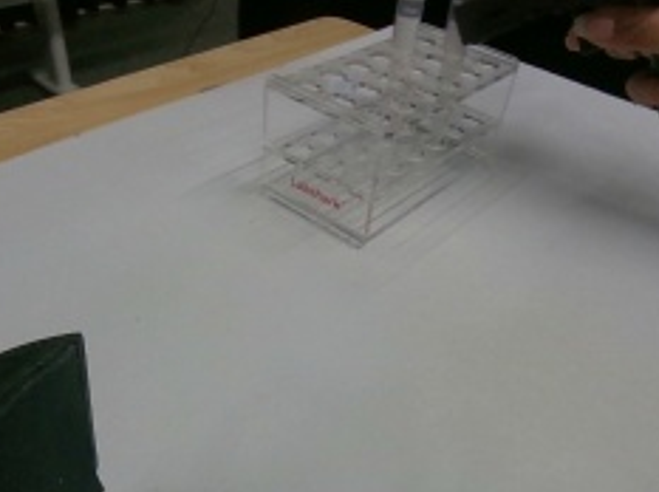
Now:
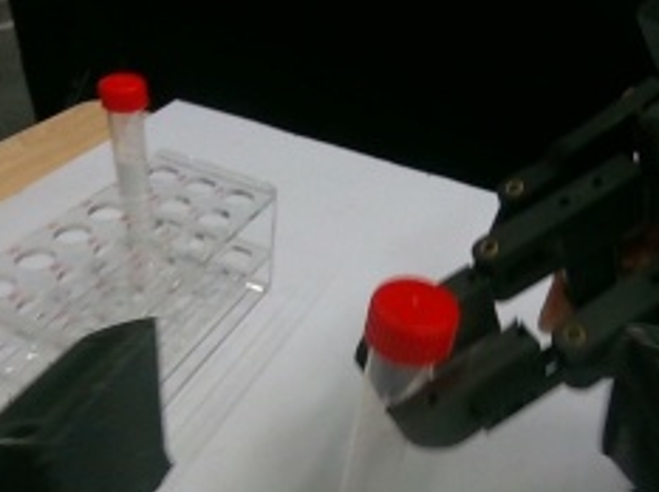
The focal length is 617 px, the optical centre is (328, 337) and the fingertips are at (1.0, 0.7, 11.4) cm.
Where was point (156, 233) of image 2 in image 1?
[416, 79]
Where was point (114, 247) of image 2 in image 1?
[387, 81]
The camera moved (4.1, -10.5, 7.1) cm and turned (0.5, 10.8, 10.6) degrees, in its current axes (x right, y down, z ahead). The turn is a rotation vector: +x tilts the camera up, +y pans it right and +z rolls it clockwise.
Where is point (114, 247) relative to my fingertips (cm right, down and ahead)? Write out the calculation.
Match in image 1: (387, 81)
Lens distortion: small
Without the rotation = (387, 81) rotated by (-0.5, -10.8, -10.6) degrees = (223, 90)
Parallax in y = 90 - 247 = -157 px
Pixels from centre = 90 - 337 = -247 px
Depth = (focal length × move down - pixels from centre × move ahead) / parallax = (617 × (-10.5) - (-247) × 7.1) / (-157) = (-6478.5 - (-1753.7)) / (-157) = -4724.8 / (-157) = 30.1 cm
Right of the camera = (x - centre x) × depth / focal length = (114 - 328) × 30.1 / 617 = -10.4 cm
Down from the camera = (y - centre y) × depth / focal length = (247 - 337) × 30.1 / 617 = -4.4 cm
From the fingertips = (right, down, depth) - fingertips = (-10.4, -4.4, 30.1) - (1.0, 0.7, 11.4) = (-11.4, -5.1, 18.7) cm
If I closed now, would that point be between the fingertips? no
